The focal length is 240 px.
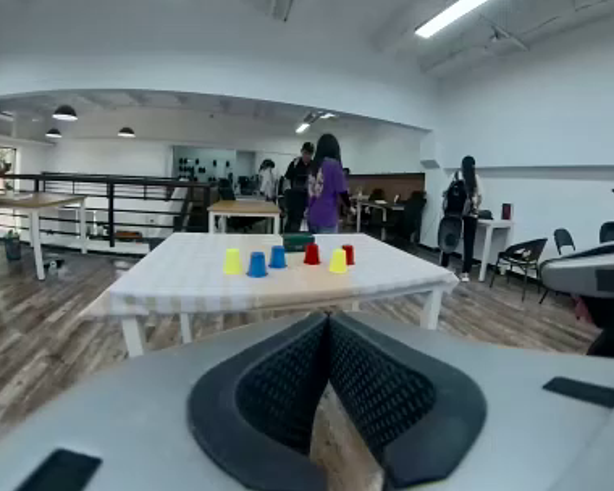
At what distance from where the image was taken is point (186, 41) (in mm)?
2122

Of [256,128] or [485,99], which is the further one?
[256,128]

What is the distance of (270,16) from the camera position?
2.259 m

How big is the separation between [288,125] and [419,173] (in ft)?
9.860

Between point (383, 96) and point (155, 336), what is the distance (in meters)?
3.706

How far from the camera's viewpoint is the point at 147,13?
1853mm

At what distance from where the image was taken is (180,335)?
154.9 cm

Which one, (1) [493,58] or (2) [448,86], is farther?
(2) [448,86]

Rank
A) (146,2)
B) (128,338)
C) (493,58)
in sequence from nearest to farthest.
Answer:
(128,338) < (146,2) < (493,58)

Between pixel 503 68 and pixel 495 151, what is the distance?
1111 mm

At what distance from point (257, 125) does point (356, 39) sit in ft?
9.359

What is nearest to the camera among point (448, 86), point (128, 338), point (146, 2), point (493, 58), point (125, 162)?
point (128, 338)

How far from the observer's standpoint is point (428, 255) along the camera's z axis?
3.516m

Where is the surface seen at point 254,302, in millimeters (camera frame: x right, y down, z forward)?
(-147, 164, 693)

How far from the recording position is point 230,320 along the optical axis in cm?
180.2

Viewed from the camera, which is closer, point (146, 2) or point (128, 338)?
point (128, 338)

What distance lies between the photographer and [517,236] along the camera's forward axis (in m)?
2.412

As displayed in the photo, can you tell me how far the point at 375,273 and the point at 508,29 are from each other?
317.5 centimetres

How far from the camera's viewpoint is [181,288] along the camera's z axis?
2.178 feet

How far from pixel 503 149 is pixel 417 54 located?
6.255ft

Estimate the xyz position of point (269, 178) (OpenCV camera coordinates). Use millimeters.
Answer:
(-726, -1246, 4439)

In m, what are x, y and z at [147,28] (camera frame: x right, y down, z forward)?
(-2.008, -2.502, 1.932)

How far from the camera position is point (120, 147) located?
424.3cm
